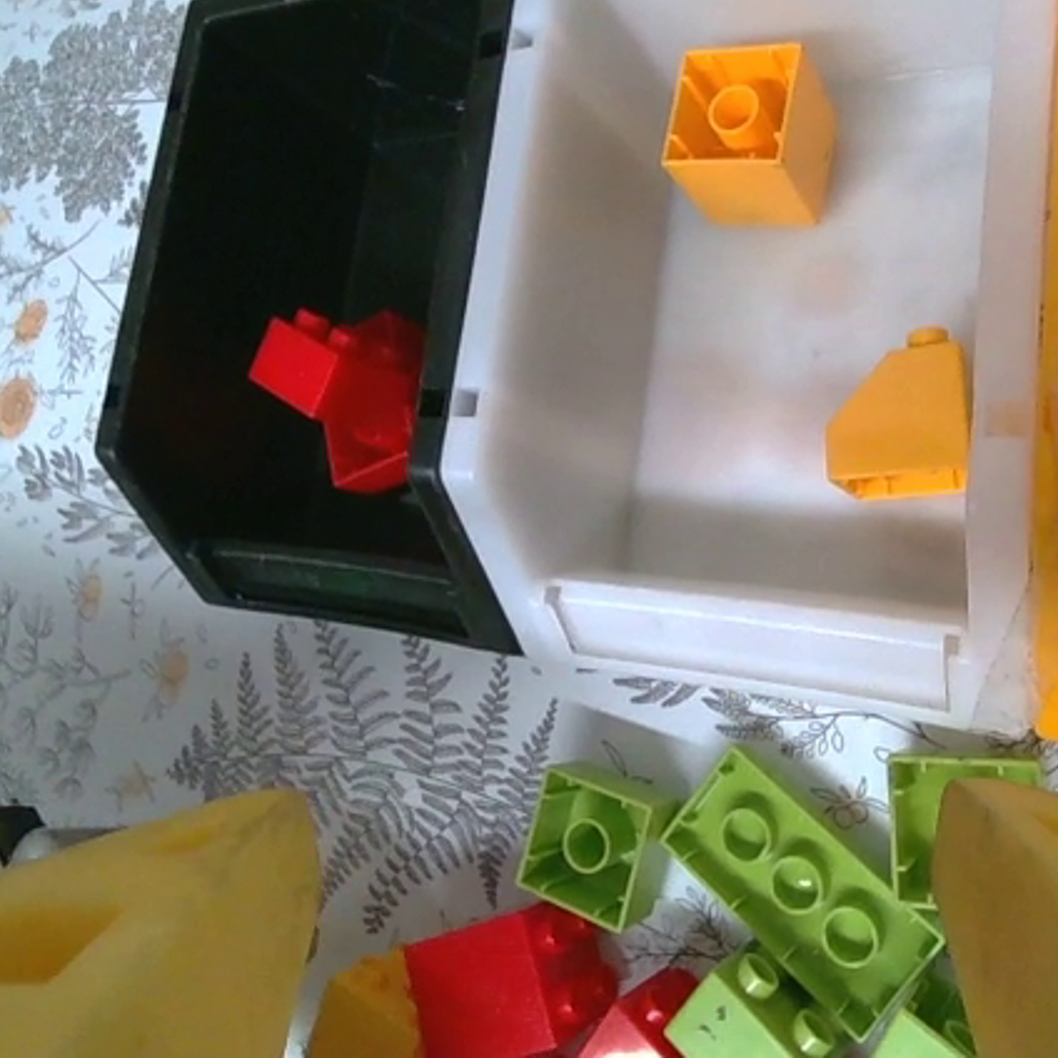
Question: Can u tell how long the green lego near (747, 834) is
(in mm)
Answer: approximately 64 millimetres

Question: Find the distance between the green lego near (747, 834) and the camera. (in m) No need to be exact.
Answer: approximately 0.24 metres

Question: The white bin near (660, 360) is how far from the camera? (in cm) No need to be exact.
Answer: approximately 28 centimetres

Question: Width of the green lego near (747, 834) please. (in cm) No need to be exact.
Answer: approximately 3 centimetres

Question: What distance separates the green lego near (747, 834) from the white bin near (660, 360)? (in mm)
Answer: approximately 130 millimetres

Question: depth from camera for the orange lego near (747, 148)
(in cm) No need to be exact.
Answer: approximately 25 centimetres

